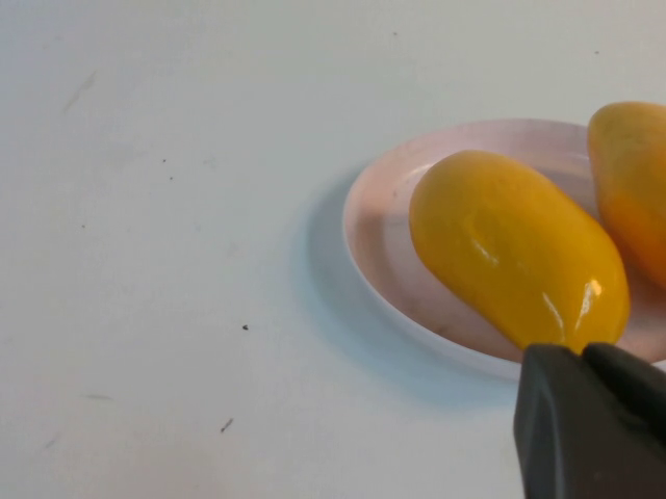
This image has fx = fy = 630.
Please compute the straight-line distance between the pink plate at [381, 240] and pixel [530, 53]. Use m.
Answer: 0.241
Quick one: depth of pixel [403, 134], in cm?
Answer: 40.3
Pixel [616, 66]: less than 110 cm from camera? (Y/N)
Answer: Y.
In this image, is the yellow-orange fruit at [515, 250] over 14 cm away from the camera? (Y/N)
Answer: Y.
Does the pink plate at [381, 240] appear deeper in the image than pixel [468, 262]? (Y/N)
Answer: Y.
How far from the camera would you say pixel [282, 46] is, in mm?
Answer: 514
